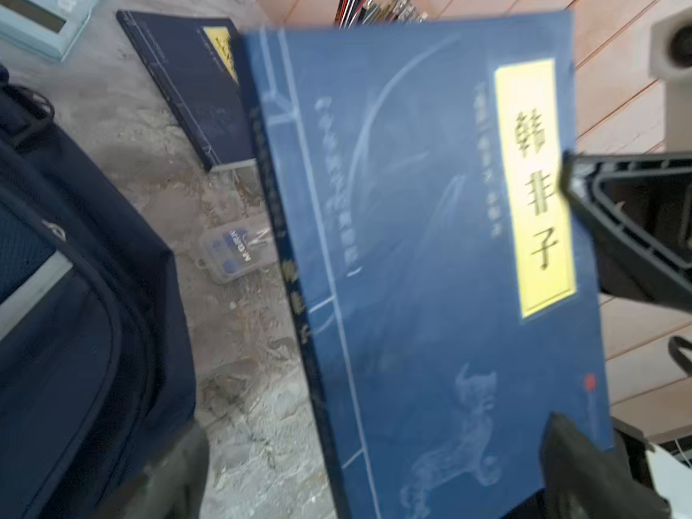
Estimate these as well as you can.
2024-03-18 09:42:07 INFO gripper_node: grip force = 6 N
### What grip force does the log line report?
The log line reports a grip force of 6 N.

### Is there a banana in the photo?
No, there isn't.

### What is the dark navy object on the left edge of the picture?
A fabric bag

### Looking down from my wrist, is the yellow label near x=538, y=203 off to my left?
Nope.

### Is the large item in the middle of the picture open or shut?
Shut

